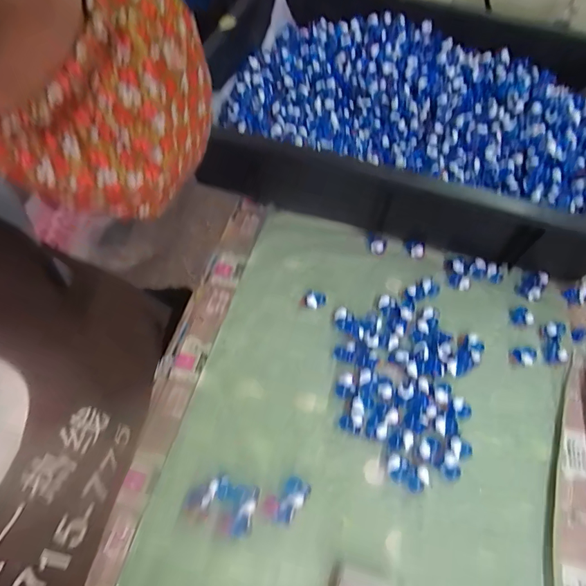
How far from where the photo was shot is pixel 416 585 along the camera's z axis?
0.256 m

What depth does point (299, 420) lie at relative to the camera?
12.37 inches

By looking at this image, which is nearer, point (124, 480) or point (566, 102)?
point (124, 480)

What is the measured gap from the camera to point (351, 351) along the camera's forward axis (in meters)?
0.331

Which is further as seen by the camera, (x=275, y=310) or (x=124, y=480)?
(x=275, y=310)

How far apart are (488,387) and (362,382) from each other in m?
0.107

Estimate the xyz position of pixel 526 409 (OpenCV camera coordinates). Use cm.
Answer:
(19.3, 9.7, 31.0)

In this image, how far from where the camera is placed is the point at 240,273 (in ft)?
1.262

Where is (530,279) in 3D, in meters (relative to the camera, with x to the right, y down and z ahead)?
(0.229, -0.012, 0.362)

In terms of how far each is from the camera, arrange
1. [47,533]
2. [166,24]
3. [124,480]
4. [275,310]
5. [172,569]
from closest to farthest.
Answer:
[166,24]
[47,533]
[172,569]
[124,480]
[275,310]

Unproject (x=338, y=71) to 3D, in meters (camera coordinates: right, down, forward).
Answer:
(0.058, -0.273, 0.486)

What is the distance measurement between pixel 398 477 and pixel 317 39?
1.628 ft

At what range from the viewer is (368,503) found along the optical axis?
0.284 m

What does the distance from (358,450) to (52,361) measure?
0.217 meters

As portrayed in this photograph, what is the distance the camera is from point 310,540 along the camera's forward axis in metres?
0.270

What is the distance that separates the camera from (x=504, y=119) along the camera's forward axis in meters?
0.409

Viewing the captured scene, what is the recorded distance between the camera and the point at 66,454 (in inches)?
9.29

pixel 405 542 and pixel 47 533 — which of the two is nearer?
pixel 47 533

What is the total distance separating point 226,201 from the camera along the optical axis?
135.7cm

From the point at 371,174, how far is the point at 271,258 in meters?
0.129

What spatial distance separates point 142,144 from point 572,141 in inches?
15.16

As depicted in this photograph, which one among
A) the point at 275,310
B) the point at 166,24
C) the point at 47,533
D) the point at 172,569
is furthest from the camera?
the point at 275,310

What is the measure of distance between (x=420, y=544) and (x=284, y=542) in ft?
0.317
